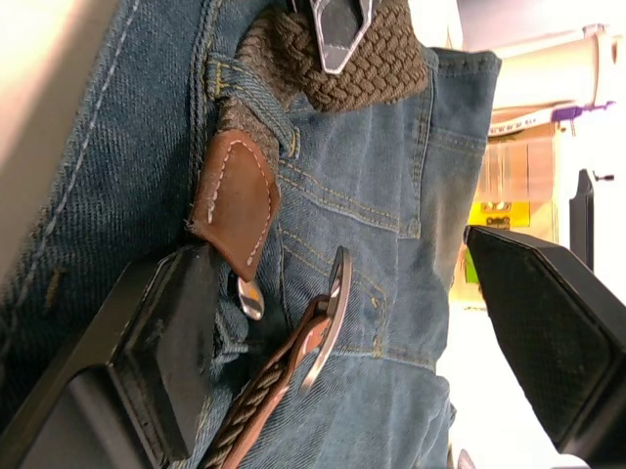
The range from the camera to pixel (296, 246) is 0.146 metres.
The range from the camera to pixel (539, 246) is 0.075 metres.
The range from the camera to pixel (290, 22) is 0.114 metres.
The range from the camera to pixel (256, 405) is 0.094 metres.
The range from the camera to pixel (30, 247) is 0.073 metres.
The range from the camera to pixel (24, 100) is 0.080 metres.
